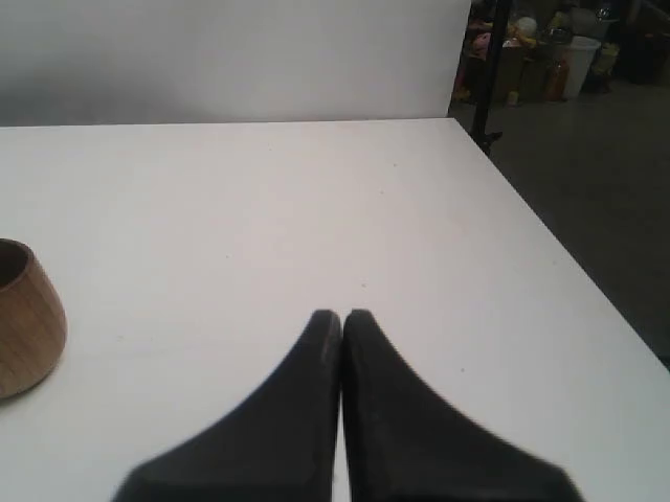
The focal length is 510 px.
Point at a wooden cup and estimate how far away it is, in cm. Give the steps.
Location: (26, 319)
Edges: (33, 254), (33, 387)
Apparent size = 387 - 254 = 133 px
True size: about 8.0 cm
Distance from the camera = focal length * true size / apparent size = 510 * 8.0 / 133 = 30.7 cm
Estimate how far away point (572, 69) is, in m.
3.300
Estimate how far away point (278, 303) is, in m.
0.395
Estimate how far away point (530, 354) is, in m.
0.365
